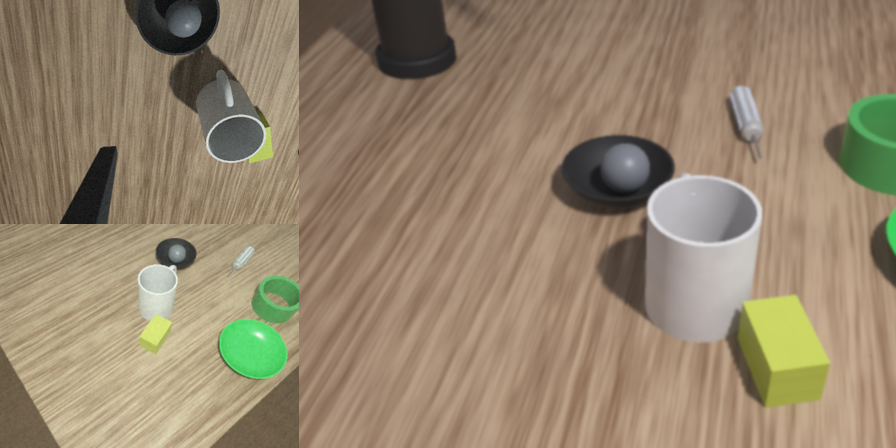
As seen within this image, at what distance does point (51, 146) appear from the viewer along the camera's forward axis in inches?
20.51

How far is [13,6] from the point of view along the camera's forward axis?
1.325ft

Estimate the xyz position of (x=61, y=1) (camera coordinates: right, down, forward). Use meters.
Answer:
(-0.104, -0.131, 0.400)

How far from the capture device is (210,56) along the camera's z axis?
441mm

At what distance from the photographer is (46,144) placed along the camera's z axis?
51.8 cm

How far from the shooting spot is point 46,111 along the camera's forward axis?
19.12 inches

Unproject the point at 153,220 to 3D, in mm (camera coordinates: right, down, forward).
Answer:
(8, 207, 626)

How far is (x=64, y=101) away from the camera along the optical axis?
0.477m

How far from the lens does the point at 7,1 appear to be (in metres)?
0.400

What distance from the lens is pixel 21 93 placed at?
0.468 meters

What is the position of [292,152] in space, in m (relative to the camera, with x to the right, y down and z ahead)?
(0.245, 0.069, 0.540)

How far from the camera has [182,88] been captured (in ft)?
1.536
